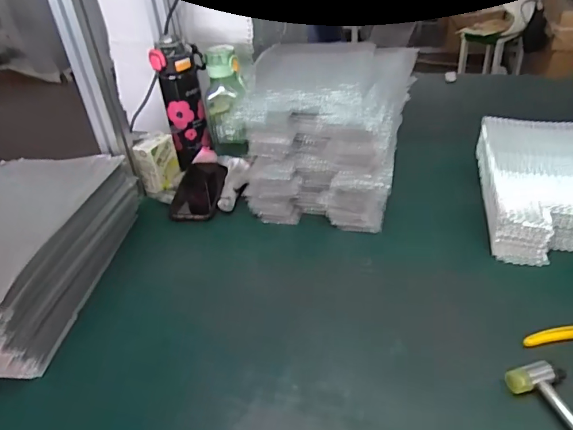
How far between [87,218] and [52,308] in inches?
5.68

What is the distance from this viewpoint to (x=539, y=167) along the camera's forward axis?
2.389 ft

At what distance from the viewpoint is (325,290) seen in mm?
608

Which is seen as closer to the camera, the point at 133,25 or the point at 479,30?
the point at 133,25

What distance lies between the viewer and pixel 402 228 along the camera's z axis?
0.724 m

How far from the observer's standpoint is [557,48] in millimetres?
2074

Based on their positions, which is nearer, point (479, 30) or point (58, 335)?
point (58, 335)

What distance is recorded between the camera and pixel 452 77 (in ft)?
3.963

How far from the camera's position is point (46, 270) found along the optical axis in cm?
56.7

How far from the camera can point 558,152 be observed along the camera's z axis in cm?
75.5

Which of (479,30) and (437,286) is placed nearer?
(437,286)

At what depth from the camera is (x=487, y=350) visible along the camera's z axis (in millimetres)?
527

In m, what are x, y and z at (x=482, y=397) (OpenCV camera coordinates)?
(0.214, 0.199, 0.487)

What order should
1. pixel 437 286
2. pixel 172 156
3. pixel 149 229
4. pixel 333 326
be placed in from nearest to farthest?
pixel 333 326 < pixel 437 286 < pixel 149 229 < pixel 172 156

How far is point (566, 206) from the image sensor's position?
63.4 cm

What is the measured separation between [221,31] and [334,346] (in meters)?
0.674

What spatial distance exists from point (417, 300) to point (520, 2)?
208.4 centimetres

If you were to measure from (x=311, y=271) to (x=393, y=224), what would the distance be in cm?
17.9

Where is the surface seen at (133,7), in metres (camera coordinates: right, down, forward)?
(-0.345, -0.466, 1.003)

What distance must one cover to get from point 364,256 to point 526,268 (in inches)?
8.84

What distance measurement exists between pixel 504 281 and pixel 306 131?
355mm

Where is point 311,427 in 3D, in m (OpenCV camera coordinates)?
(0.026, 0.222, 0.465)

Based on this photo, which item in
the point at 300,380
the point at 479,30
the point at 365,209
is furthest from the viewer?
the point at 479,30
